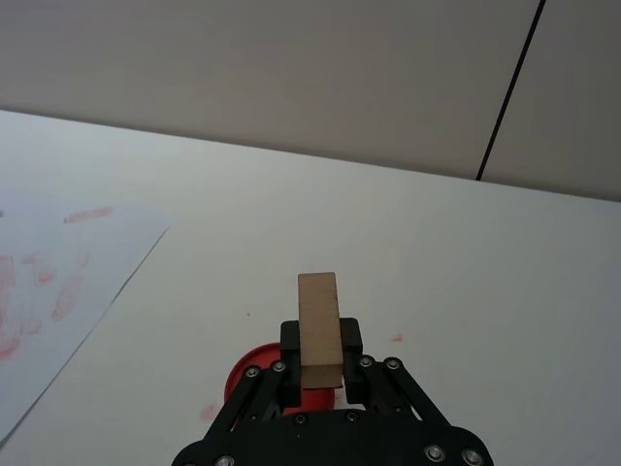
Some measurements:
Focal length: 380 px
What's the span of the stamp along its longest direction? Give it in cm. Round it.

Probably 5 cm.

Can you tell how far the stamp is from the camera? Give it in cm. Round it.

Estimated at 16 cm.

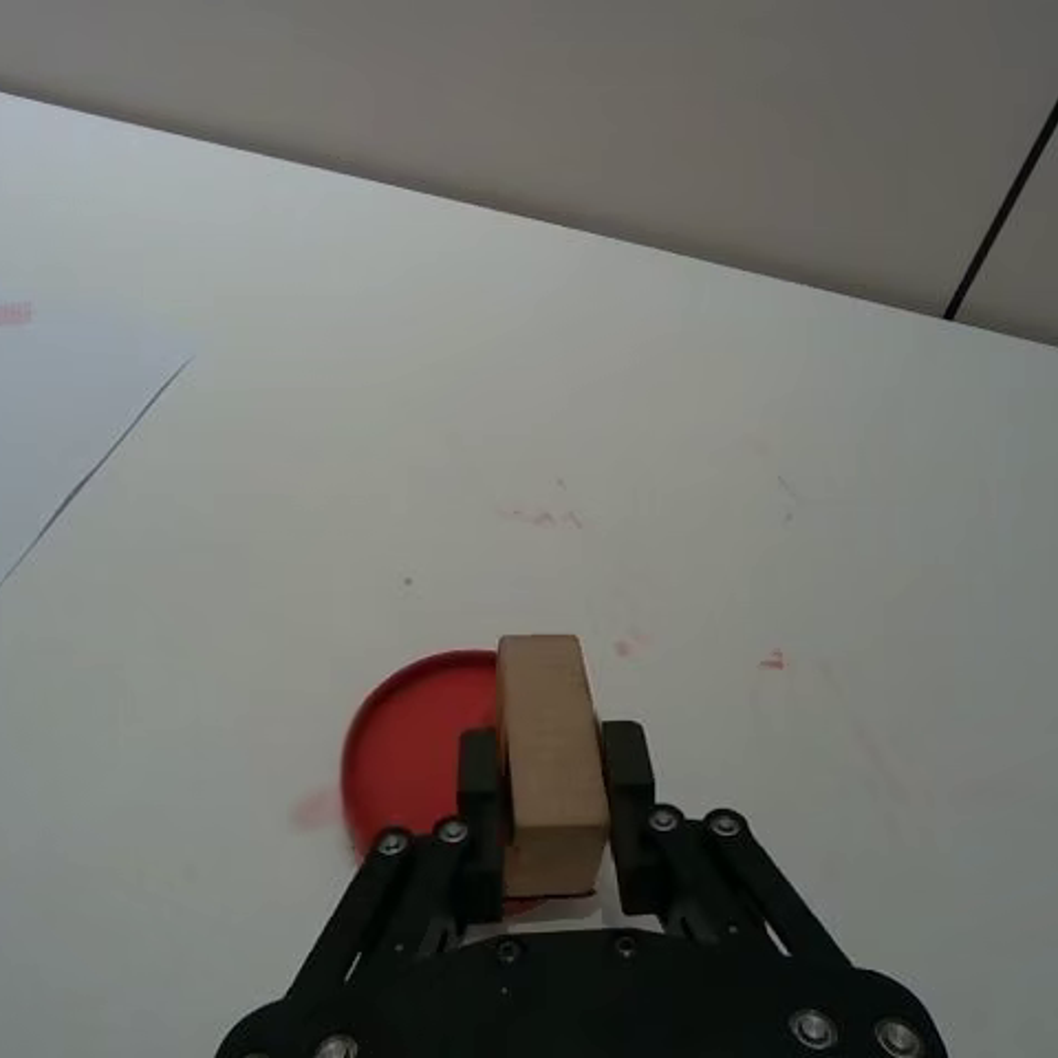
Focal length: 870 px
Can you tell how far the white table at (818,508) is from the camera? Give it in cm. Round it.

Estimated at 29 cm.

